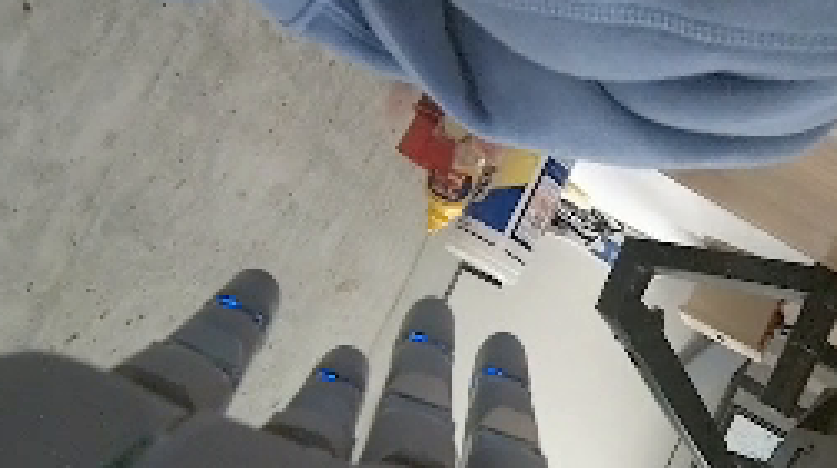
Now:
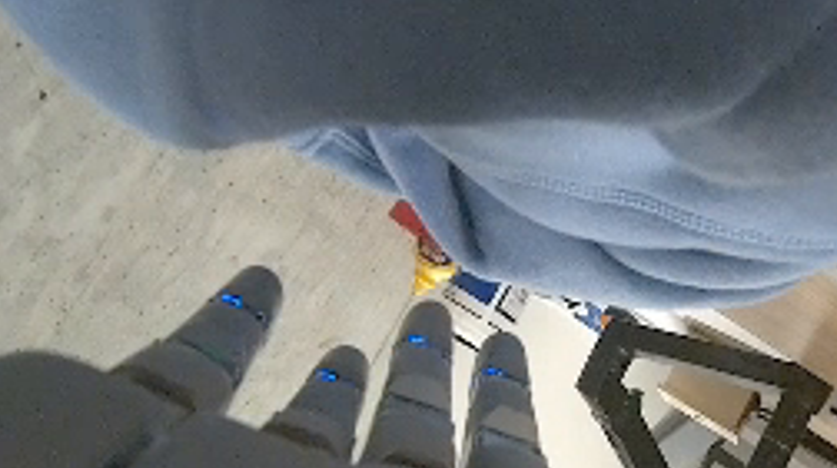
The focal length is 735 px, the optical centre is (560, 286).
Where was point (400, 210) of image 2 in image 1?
[408, 137]
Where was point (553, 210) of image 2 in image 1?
[556, 43]
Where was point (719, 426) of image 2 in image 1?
[742, 345]
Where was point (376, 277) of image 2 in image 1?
[388, 218]
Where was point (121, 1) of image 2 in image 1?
out of view
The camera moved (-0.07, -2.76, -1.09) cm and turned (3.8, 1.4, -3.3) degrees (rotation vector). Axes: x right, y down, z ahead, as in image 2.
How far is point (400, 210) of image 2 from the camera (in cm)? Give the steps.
In image 1: (408, 137)
Lens distortion: small, but non-square pixels can throw off triangulation
Depth by eye ≈ 97.5 cm
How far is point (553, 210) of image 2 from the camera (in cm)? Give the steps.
In image 1: (556, 43)
Lens distortion: small, but non-square pixels can throw off triangulation
Depth by eye ≈ 21.5 cm
